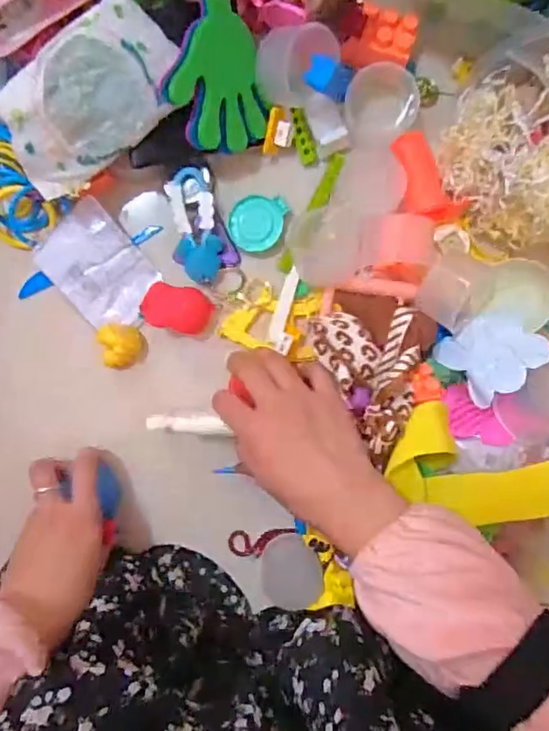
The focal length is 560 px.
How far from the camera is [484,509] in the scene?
0.410 metres

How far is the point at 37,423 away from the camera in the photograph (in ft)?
1.889

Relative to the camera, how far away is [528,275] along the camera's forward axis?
42.4 centimetres

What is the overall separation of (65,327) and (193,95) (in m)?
0.277

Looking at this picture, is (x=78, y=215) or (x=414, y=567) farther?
(x=78, y=215)

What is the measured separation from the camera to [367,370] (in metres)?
0.388

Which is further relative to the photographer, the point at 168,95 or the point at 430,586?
the point at 168,95

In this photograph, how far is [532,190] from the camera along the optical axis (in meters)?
0.355

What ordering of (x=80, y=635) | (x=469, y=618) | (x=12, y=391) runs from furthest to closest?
(x=12, y=391)
(x=80, y=635)
(x=469, y=618)

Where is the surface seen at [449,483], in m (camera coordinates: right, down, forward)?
(0.126, 0.087, 0.416)

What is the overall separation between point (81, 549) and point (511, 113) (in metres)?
0.406

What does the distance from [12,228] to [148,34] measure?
0.177 metres

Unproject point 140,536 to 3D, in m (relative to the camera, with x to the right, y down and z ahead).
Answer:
(-0.112, 0.142, 0.457)

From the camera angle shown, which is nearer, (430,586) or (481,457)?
(430,586)

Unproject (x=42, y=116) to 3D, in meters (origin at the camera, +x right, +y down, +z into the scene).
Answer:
(-0.151, -0.160, 0.366)

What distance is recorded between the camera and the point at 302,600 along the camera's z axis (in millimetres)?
434

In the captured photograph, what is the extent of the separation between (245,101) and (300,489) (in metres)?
0.272

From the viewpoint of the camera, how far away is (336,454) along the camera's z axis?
35.5 cm

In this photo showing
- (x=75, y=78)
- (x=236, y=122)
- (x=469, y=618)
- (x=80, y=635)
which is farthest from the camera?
(x=236, y=122)

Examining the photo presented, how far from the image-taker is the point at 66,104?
37.1 centimetres

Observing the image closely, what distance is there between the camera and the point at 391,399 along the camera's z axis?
15.22 inches

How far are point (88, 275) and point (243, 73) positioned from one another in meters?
0.187

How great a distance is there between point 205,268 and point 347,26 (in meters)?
0.189
